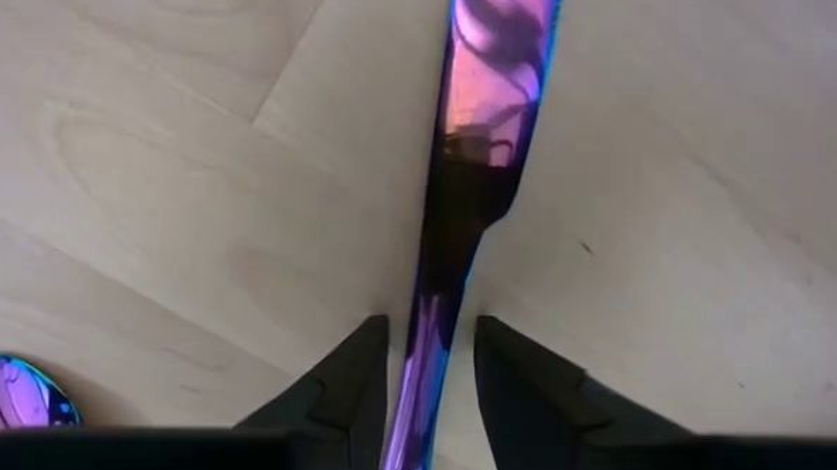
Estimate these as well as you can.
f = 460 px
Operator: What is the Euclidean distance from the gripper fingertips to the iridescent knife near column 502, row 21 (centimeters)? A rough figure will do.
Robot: 7 cm.
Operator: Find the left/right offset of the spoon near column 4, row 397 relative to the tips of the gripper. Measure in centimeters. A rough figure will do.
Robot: Left 10 cm.
